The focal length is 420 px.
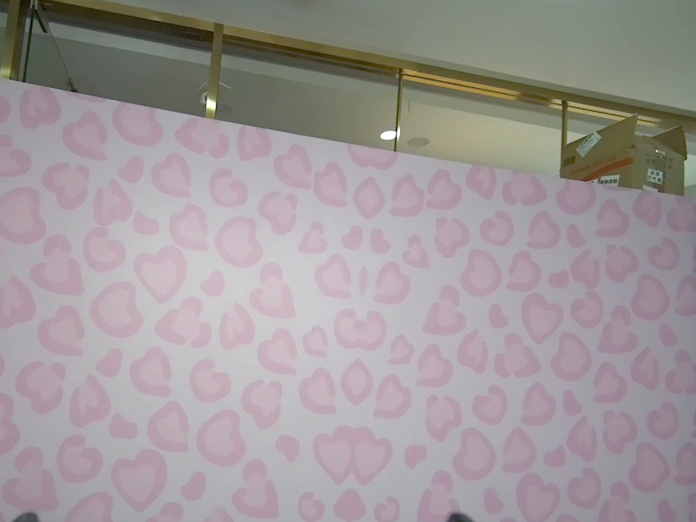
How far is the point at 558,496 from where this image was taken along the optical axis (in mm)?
729

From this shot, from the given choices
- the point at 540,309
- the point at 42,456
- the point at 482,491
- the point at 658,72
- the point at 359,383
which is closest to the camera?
the point at 42,456

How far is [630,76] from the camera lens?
2.645 meters

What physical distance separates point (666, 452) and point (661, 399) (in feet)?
0.260

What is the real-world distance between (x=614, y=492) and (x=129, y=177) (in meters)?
0.874

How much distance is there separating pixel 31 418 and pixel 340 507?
44.3cm

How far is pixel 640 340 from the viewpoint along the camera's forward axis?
0.823m

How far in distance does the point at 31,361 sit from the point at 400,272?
543mm

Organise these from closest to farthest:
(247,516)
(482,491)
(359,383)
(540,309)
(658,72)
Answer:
(247,516)
(359,383)
(482,491)
(540,309)
(658,72)

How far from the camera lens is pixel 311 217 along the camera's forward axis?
0.639 meters

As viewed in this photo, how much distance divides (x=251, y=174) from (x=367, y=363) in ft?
1.034

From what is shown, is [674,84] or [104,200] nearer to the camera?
[104,200]

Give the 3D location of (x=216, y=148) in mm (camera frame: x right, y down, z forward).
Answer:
(-193, -154, 590)

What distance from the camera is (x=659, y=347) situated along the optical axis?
83.3 centimetres

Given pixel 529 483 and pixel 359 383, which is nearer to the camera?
pixel 359 383

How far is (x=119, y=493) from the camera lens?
0.472m

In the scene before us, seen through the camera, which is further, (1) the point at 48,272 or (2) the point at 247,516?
(2) the point at 247,516

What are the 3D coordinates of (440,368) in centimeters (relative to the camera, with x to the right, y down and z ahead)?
(13.3, 15.6, 68.9)

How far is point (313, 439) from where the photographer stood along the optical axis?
59.3 cm

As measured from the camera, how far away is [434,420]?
67.2 centimetres

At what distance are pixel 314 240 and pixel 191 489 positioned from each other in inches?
14.80

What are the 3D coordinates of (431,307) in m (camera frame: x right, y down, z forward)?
(0.119, 0.070, 0.697)

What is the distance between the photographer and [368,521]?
60.6 centimetres
